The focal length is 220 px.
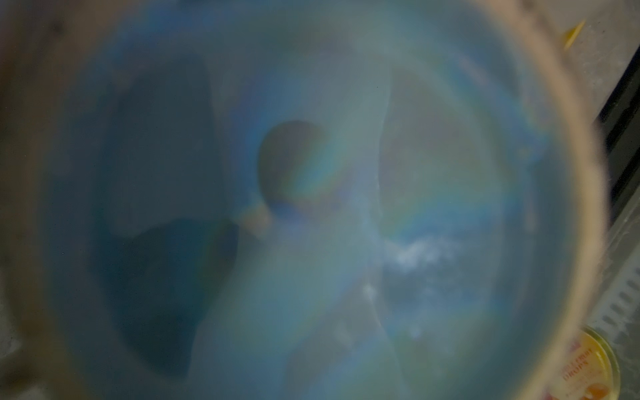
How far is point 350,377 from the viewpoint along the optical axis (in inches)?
5.33

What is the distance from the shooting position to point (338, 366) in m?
0.134

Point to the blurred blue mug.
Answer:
(312, 207)

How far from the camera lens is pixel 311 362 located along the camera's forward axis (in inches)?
2.82
